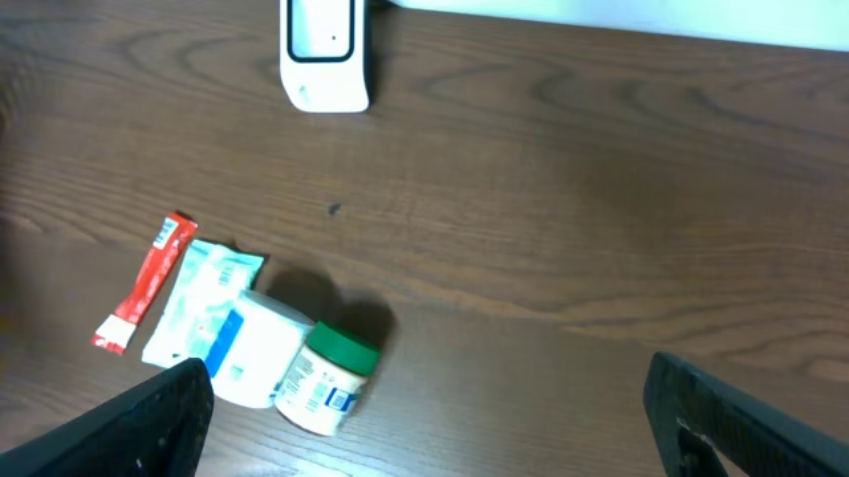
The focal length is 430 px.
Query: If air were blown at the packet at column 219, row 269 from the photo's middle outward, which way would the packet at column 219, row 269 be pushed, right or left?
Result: left
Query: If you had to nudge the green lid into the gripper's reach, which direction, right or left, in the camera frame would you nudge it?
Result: right
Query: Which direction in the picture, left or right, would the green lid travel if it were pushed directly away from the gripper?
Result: left
